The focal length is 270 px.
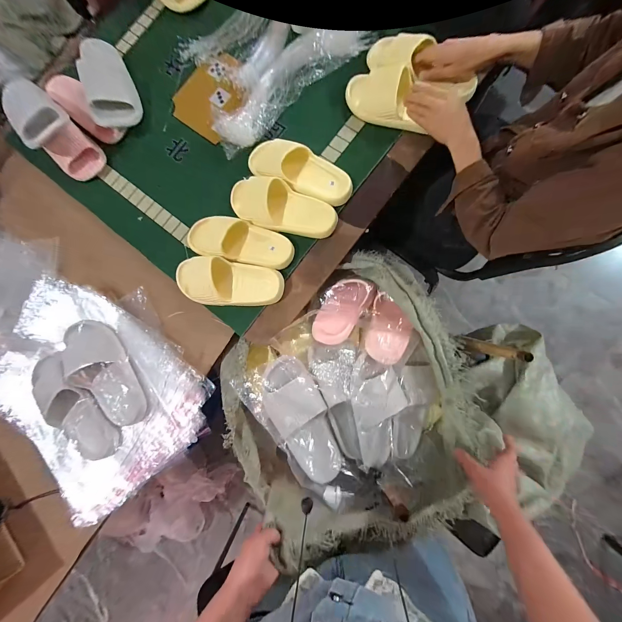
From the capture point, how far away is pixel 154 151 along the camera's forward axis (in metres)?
0.667

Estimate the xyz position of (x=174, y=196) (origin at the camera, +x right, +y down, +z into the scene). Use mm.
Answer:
(-340, -283, 670)

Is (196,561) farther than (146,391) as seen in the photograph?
Yes

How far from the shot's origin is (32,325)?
0.595 metres

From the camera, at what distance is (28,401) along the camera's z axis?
59.5 centimetres

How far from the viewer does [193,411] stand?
57.6 centimetres

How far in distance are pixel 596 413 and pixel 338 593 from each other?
142.9 cm

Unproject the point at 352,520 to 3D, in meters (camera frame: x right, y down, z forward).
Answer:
(0.077, 0.387, 0.499)

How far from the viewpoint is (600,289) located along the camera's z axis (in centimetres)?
116.4

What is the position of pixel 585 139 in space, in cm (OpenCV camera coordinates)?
(39.7, -24.8, 39.1)

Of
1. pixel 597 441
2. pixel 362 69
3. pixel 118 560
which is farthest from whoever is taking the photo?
pixel 118 560

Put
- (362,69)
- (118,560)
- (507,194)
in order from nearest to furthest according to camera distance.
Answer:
(507,194) < (362,69) < (118,560)

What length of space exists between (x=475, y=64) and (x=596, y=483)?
1.577m

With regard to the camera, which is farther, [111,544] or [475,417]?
[111,544]

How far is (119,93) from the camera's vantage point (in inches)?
25.67

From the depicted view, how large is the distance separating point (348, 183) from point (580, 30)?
502 millimetres

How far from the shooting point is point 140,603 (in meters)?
1.239

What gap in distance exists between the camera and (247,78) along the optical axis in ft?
2.102

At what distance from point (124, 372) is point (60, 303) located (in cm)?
22.4

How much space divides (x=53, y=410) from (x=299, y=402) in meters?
0.510

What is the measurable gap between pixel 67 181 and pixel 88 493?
745 mm

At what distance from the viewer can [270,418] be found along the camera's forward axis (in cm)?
55.0

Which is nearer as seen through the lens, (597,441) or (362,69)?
(362,69)
